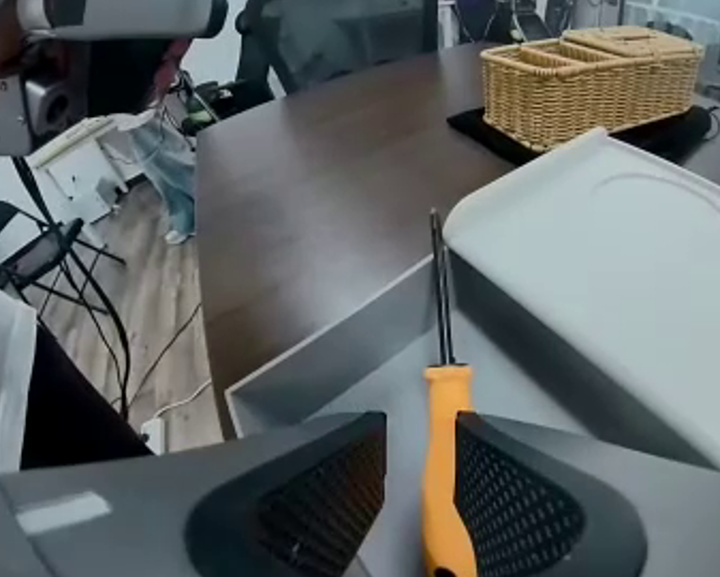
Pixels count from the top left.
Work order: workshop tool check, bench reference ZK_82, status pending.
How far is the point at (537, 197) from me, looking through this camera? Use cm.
Approximately 14.0 cm
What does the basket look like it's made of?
Woven wicker or a similar material
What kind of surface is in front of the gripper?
It is a dark brown tabletop in a room with a wood-look floor.
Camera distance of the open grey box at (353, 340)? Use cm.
Approximately 15.5 cm
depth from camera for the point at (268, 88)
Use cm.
Approximately 182.7 cm
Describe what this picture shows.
A gripper holds a screwdriver with an orange handle above an open grey box on a dark table, with a woven basket farther back.
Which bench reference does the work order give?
The work order gives the bench reference as ZK_82.
